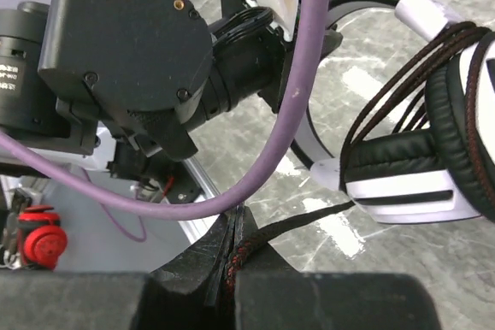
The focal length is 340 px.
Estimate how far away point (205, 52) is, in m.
0.143
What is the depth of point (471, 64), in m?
0.180
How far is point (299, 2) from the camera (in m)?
0.183
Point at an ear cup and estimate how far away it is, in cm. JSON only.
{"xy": [405, 153], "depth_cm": 21.1}
